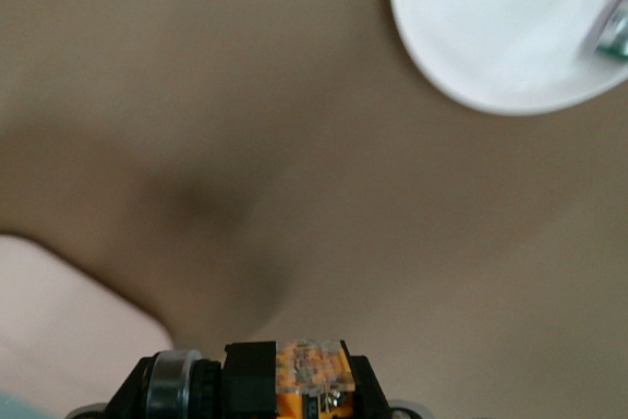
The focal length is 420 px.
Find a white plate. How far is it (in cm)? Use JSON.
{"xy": [500, 31], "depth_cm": 25.2}
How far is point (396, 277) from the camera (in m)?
0.357
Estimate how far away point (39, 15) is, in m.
0.248
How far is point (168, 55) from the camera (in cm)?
26.1
